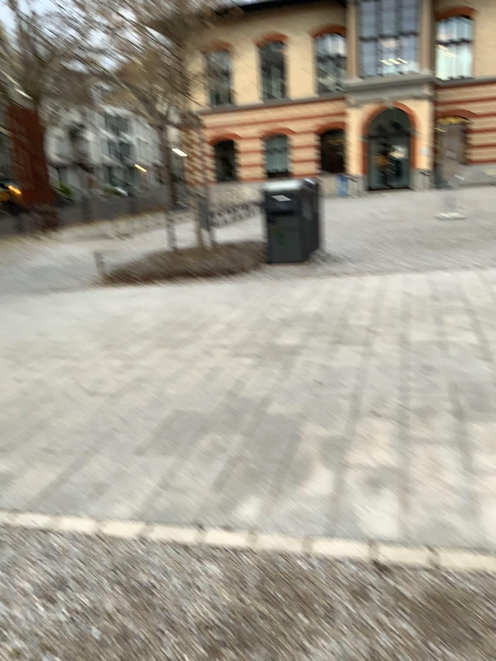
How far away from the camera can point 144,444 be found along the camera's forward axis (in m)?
3.33

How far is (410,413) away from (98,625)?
216cm

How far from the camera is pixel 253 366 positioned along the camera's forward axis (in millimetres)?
4488

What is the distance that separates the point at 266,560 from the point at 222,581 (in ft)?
0.67

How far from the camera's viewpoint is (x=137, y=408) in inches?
157

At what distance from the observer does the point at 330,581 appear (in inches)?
81.1

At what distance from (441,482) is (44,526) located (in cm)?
187

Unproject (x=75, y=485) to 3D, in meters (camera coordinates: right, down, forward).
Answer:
(-0.91, 0.86, 2.90)

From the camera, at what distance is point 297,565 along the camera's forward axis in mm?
2162

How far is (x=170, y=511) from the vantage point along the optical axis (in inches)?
101

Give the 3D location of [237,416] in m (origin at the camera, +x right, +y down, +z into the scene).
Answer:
(-0.06, 0.61, 3.62)

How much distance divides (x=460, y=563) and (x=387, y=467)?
74 cm

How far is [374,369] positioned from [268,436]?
1236 mm

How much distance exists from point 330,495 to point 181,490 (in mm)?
743

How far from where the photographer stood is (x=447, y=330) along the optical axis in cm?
465

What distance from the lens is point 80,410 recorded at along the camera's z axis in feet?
13.1

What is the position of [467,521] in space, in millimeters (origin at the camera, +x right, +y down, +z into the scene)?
(916, 823, 2275)

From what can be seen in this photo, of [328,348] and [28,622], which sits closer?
[28,622]

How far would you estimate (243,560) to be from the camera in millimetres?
2203
